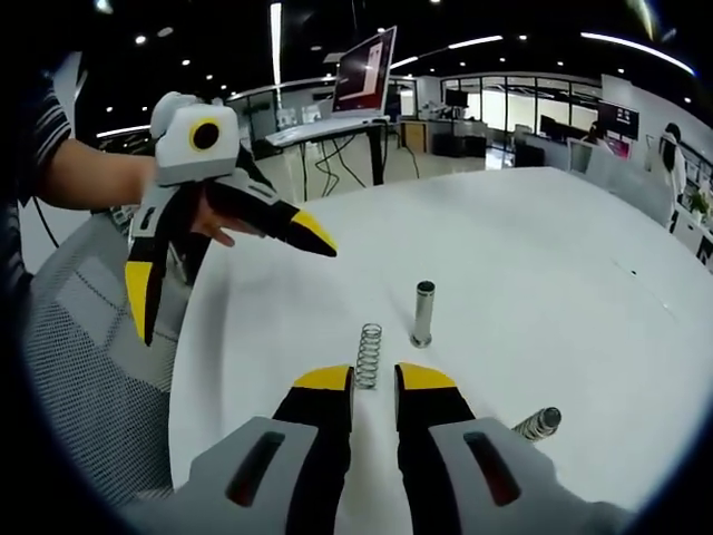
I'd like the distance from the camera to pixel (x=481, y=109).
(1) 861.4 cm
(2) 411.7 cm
(2)

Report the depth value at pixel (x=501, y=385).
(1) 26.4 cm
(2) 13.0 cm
(2)

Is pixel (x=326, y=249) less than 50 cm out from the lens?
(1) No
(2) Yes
(2)

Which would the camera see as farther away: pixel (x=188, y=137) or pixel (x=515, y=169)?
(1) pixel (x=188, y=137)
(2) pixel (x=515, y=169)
(2)

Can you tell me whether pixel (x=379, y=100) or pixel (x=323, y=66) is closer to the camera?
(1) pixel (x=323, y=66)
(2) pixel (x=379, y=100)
(2)

